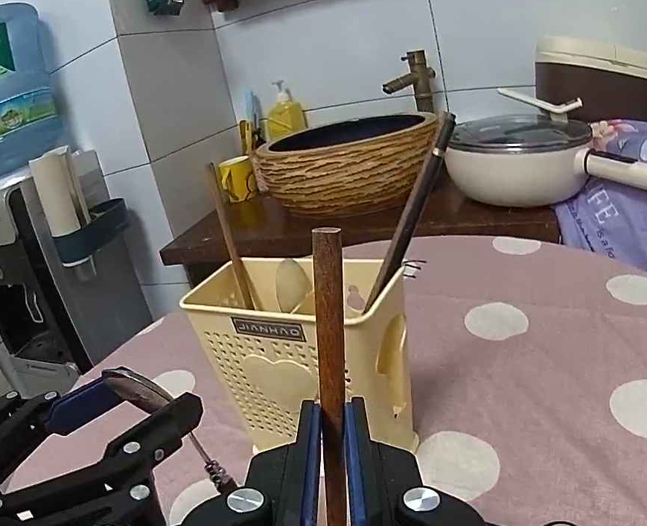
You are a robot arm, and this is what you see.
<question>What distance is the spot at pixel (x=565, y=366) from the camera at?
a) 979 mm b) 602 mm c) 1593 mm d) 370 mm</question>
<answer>d)</answer>
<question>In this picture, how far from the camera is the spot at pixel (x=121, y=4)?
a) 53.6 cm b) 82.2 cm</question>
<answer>b)</answer>
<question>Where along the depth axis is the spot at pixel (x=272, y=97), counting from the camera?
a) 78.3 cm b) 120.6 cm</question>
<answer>b)</answer>
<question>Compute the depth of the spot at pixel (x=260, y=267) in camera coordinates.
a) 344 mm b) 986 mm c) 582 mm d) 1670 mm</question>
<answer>a)</answer>
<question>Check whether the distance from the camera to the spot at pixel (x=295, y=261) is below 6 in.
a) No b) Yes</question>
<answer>a)</answer>
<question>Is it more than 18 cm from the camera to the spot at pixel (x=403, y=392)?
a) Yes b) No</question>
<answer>a)</answer>
